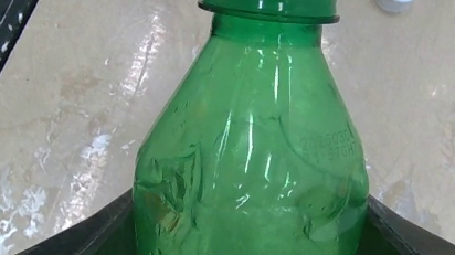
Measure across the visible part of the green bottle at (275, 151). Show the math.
Physical span ≈ 5.5 cm
Edge pixels: (139, 151), (361, 151)
Span in the image = 361 - 139 = 222 px
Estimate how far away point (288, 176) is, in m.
0.094
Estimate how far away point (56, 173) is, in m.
0.259
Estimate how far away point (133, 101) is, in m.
0.273
